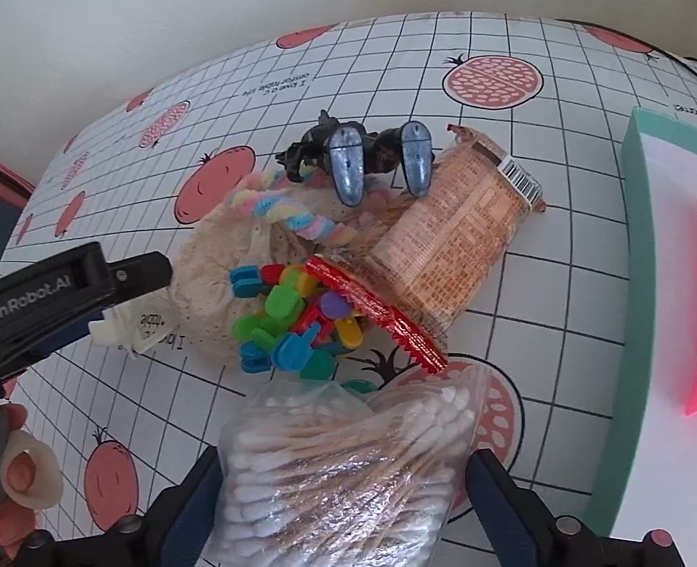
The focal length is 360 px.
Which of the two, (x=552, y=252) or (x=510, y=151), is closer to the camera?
(x=552, y=252)

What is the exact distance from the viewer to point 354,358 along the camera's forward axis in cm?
13.6

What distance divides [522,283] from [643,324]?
53 millimetres

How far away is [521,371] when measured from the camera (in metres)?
0.114

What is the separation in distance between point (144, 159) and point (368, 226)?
286mm

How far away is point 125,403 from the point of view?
0.168 m

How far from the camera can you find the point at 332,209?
136 millimetres

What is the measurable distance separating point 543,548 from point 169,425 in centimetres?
16.6

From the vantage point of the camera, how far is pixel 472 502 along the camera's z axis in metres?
0.087

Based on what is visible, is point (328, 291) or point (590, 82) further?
point (590, 82)

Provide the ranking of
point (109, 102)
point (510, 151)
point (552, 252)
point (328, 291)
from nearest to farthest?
point (328, 291) → point (552, 252) → point (510, 151) → point (109, 102)

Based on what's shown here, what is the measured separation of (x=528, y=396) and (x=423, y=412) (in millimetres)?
45

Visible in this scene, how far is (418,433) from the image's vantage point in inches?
3.62

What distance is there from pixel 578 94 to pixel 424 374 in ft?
0.642

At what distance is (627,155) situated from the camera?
131 millimetres

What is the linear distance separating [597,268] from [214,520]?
165mm

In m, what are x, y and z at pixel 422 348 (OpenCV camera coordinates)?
(0.022, 0.019, 0.104)

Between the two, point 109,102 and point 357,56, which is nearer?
point 357,56

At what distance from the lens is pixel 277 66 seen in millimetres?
280

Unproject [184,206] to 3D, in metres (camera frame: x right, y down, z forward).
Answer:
(-0.111, -0.056, 0.224)

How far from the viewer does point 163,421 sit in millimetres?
153

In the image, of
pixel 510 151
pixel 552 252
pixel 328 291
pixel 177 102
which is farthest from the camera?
pixel 177 102

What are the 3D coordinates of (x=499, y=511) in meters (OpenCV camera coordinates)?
(0.040, 0.057, 0.072)
